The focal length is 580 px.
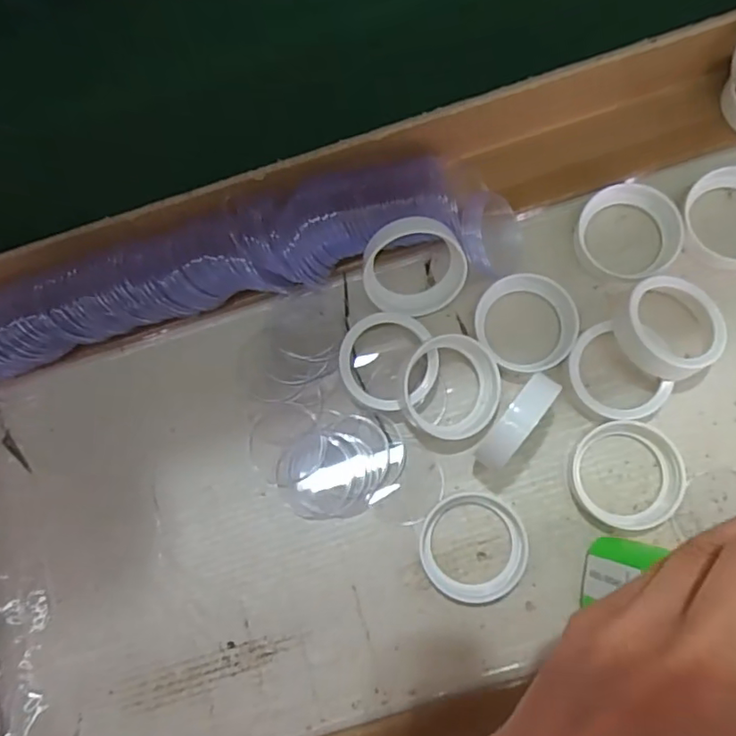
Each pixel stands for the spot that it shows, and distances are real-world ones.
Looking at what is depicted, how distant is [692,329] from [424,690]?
0.235 meters

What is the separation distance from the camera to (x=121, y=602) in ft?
1.015

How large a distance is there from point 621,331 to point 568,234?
6.6cm

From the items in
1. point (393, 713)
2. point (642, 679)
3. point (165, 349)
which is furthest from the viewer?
point (165, 349)

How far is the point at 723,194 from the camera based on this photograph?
12.80 inches

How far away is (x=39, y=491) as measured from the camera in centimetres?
32.5

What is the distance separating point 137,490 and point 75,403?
0.215 ft

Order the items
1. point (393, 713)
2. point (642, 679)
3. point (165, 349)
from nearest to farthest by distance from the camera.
point (642, 679)
point (393, 713)
point (165, 349)

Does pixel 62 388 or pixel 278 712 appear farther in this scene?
pixel 62 388

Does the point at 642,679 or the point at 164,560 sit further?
the point at 164,560

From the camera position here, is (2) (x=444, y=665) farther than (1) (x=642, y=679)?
Yes

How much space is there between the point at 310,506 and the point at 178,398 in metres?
0.097

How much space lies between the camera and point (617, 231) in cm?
32.6

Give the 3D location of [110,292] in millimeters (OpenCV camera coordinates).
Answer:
(-135, -40, 301)

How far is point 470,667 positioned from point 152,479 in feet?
0.643

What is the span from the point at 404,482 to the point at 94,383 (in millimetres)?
187

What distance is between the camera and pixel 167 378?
0.328 m

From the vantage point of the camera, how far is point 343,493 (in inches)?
12.30

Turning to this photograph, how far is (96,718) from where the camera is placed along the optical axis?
0.300 m

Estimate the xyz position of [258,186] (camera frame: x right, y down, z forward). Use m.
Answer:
(-0.057, -0.093, 0.297)

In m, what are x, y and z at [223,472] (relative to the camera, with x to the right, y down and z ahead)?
(-0.080, 0.058, 0.317)

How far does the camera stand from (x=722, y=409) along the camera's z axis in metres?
0.304

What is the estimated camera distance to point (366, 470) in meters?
0.313
